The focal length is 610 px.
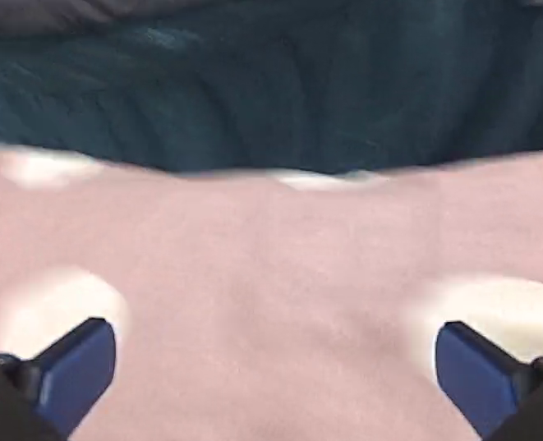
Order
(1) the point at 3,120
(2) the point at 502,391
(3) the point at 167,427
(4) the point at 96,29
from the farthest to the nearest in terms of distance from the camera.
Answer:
1. (1) the point at 3,120
2. (4) the point at 96,29
3. (3) the point at 167,427
4. (2) the point at 502,391

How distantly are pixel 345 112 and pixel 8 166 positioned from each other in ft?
1.47

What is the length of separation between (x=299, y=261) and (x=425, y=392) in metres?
0.09

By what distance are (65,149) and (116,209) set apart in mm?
843

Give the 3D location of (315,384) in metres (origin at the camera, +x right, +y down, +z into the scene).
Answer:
(0.016, 0.061, 0.219)

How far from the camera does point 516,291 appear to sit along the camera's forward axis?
0.22 m

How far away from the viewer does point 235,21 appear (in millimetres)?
730

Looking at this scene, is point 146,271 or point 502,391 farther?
point 146,271

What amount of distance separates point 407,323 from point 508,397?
123 mm

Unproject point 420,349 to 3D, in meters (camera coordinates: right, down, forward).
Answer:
(0.054, 0.048, 0.216)

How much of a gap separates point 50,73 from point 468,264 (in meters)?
0.93

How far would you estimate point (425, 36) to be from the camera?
0.62m

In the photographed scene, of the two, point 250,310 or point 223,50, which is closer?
point 250,310

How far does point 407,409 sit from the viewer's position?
200mm

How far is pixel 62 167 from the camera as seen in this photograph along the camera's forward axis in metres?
0.40

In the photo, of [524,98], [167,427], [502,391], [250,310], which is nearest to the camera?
[502,391]

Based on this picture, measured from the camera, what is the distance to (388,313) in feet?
0.76

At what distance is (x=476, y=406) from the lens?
0.384 feet

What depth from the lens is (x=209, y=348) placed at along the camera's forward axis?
0.803 feet

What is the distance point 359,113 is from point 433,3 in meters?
0.18

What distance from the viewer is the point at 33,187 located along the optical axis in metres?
0.38

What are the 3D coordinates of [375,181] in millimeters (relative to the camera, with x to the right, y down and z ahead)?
(56, -21, 325)

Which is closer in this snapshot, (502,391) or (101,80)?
(502,391)
